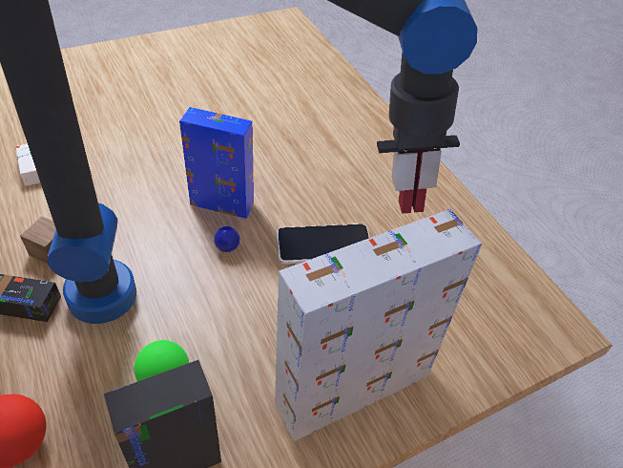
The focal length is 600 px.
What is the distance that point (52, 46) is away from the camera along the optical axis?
564mm

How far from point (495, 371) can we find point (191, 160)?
1.765 feet

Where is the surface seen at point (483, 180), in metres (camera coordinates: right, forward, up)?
(0.594, 2.067, 0.183)

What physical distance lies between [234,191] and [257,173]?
12.3 cm

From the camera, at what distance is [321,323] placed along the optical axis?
563 millimetres

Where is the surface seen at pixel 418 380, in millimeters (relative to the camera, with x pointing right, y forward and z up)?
(143, 803, -196)

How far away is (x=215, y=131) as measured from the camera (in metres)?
0.866

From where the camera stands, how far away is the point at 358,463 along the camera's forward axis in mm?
728

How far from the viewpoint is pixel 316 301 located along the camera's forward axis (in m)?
0.548

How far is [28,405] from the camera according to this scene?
2.266 ft

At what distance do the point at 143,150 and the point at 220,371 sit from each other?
0.468 metres

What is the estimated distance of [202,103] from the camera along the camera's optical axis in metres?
1.183

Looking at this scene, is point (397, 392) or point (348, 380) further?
point (397, 392)

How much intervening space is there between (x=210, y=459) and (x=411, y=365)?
0.265m

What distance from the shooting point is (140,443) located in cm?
60.1

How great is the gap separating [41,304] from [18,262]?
0.406 feet

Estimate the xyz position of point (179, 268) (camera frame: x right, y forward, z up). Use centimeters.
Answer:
(-19.6, 91.0, -5.2)

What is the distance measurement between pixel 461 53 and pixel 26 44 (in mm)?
396

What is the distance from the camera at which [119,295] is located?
829mm
